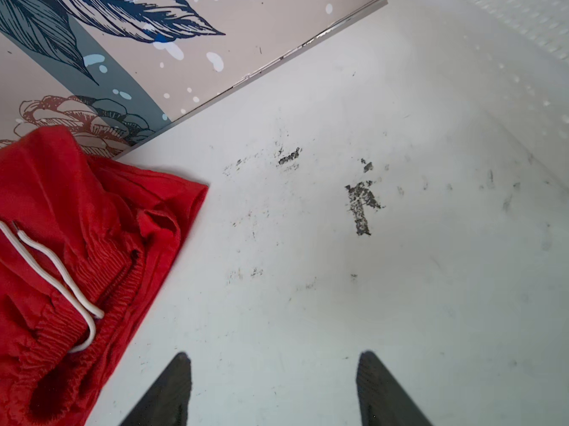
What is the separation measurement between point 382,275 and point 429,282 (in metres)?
0.030

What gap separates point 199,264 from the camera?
284 mm

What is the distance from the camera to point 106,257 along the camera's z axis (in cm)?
27.6

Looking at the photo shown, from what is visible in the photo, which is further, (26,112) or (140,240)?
(26,112)

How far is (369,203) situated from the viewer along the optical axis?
23.9cm

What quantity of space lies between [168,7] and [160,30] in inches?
1.15

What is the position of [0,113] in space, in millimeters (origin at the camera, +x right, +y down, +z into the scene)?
(-410, -135, 395)

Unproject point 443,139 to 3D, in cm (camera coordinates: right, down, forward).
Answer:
(12.9, -5.6, 23.5)

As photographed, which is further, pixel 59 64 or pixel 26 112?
pixel 26 112

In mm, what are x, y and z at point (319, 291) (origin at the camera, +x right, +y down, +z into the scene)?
(27, 57, 226)

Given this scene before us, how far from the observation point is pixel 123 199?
31.6 cm

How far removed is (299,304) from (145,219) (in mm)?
180

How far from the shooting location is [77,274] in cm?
27.2

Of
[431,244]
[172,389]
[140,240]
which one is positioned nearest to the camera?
[172,389]

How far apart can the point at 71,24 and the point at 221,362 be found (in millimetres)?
399

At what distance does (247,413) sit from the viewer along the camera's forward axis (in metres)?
0.211

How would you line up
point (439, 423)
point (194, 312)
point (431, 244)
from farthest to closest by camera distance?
1. point (194, 312)
2. point (431, 244)
3. point (439, 423)

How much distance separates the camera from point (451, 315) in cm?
18.7

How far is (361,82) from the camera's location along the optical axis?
0.295 metres

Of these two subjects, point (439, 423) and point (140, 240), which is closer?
point (439, 423)

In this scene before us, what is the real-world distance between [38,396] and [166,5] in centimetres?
40.4

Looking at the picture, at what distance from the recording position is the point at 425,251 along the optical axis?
20.7 centimetres

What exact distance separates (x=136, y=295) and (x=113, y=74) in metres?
0.289
